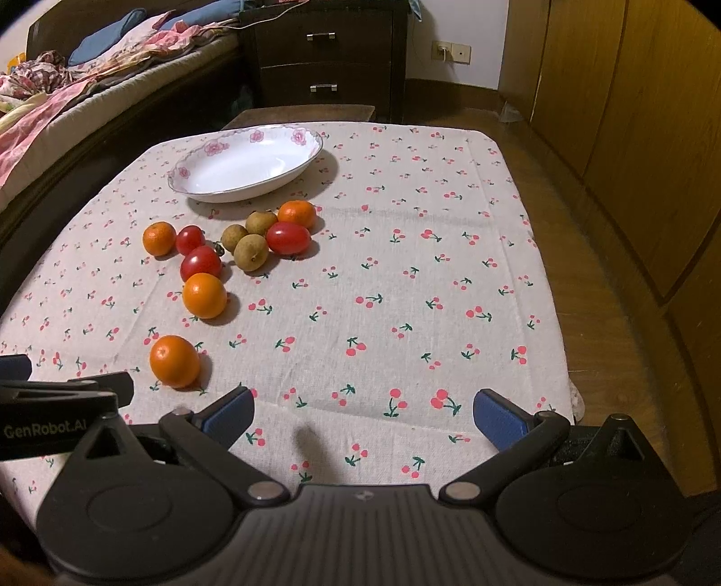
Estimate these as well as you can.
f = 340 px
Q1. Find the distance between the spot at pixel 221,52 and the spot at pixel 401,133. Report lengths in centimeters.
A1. It's about 80.0 cm.

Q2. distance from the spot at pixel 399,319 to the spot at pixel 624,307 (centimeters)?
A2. roughly 64.1 cm

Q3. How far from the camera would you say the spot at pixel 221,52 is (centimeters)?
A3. 73.2 cm or so.

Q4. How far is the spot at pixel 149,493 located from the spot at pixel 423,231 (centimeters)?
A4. About 28.7 cm apart.

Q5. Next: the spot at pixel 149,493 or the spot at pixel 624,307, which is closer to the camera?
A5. Should be the spot at pixel 149,493.

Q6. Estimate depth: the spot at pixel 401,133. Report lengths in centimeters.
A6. About 42.5 cm.

